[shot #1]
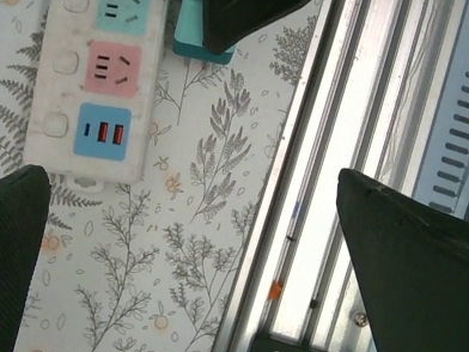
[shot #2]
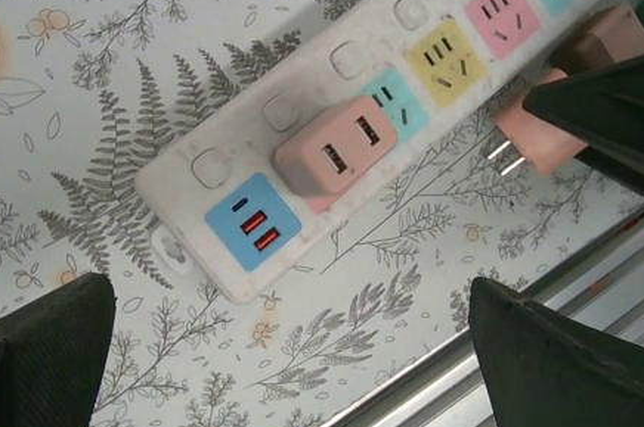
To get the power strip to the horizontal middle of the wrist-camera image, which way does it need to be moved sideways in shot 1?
right

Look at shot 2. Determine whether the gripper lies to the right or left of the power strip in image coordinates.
left

